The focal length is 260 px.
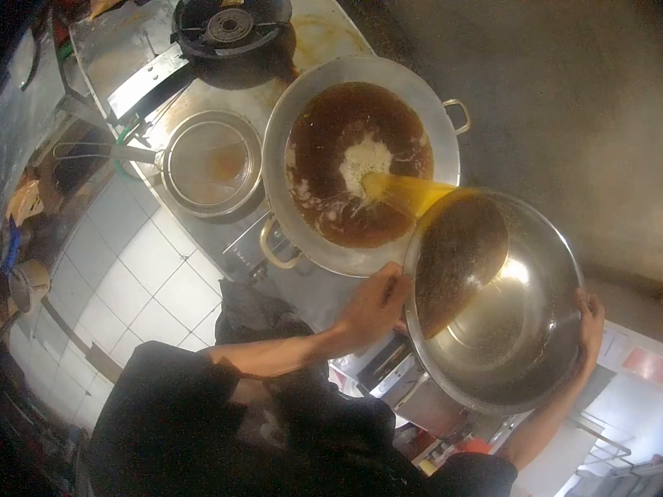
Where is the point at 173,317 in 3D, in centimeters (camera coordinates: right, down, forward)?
(-86.0, 37.0, 115.5)

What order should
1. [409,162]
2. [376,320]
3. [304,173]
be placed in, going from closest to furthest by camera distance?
1. [376,320]
2. [304,173]
3. [409,162]

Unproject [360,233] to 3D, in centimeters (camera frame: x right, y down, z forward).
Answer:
(6.3, -3.4, 56.1)

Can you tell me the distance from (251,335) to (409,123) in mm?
589

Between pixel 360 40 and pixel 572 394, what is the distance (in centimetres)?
103.2

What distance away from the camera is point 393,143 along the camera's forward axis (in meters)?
0.544

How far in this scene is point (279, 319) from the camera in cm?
52.6

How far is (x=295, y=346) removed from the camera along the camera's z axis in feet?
0.898

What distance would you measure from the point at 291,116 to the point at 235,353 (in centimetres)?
41.2

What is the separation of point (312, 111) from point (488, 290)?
50.2 cm

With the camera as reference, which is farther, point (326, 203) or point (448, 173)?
point (448, 173)

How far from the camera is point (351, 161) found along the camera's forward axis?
0.516 metres

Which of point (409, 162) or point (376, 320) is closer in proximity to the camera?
point (376, 320)

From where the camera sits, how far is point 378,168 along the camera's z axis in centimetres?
54.3

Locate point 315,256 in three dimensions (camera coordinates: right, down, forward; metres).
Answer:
(-0.032, 0.016, 0.490)

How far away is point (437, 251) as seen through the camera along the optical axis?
0.363 meters

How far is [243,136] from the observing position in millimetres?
570

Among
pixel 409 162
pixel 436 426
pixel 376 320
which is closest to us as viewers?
pixel 376 320

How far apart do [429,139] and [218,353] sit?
0.636 m

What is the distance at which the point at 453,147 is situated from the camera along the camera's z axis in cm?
56.3

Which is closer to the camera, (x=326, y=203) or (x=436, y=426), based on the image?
(x=326, y=203)

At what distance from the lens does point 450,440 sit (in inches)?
57.96

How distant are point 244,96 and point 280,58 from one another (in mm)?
150
